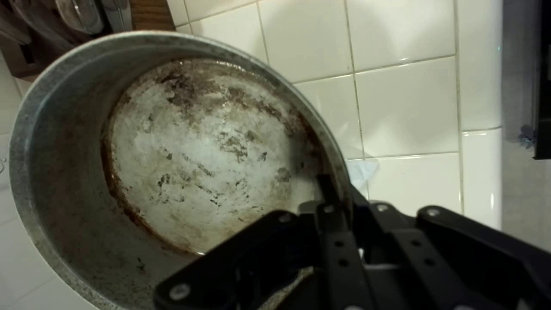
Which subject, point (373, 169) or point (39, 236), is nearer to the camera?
point (39, 236)

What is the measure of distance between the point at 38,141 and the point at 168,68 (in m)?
0.07

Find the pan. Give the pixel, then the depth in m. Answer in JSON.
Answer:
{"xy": [207, 159], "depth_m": 0.195}

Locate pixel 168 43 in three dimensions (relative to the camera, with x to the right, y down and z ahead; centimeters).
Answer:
(-4.6, -4.8, 13.2)

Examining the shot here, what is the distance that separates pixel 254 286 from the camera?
0.349 feet

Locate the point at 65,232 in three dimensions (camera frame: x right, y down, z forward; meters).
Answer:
(-0.116, 0.041, 0.173)

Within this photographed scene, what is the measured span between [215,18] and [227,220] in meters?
0.33

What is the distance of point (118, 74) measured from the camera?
163mm

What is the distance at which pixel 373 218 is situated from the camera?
121 millimetres

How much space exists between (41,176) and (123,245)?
0.06 meters

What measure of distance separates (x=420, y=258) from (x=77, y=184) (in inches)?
7.17

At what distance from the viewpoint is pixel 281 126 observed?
18.1cm

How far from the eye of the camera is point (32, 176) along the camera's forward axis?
156 millimetres

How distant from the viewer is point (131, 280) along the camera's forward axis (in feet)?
0.61

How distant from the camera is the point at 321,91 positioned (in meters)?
0.41

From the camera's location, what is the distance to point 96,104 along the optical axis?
0.562ft

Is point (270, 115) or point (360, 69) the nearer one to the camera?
point (270, 115)

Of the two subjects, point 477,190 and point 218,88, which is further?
point 477,190
